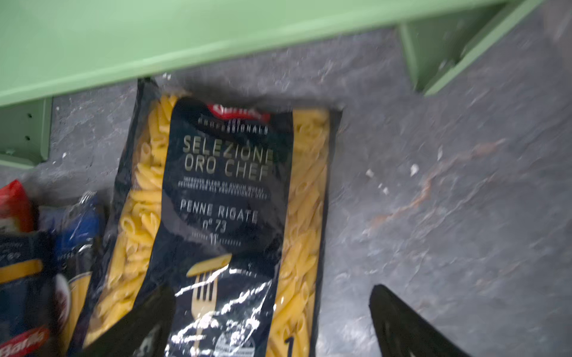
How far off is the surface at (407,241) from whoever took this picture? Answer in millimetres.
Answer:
211 mm
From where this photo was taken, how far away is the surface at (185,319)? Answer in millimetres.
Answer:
158 mm
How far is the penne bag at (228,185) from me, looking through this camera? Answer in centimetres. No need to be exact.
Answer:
16 cm
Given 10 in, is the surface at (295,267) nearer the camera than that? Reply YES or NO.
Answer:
YES
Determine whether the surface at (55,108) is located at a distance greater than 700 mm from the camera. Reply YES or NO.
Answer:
NO
